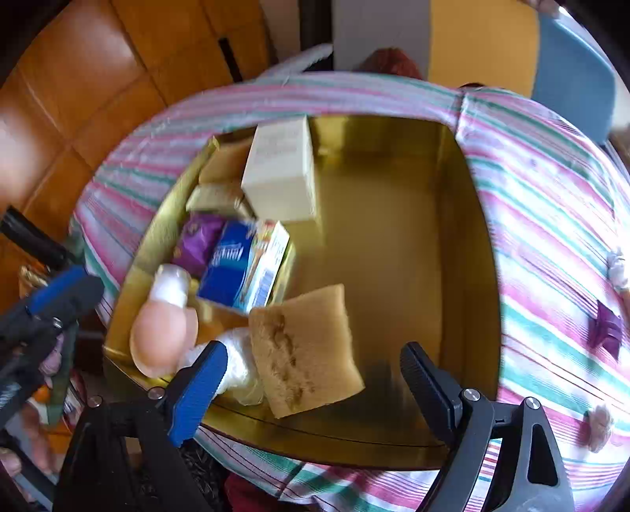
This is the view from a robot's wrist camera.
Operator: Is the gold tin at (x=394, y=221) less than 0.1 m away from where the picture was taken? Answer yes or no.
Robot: No.
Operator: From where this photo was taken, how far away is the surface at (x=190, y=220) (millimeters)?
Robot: 206 mm.
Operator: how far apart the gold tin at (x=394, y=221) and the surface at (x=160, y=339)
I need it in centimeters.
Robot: 21.4 cm.
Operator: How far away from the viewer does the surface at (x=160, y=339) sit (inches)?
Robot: 6.0 in.
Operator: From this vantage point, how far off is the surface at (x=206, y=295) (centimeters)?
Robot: 16.9 cm.
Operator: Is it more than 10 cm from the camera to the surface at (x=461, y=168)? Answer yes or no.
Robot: Yes.
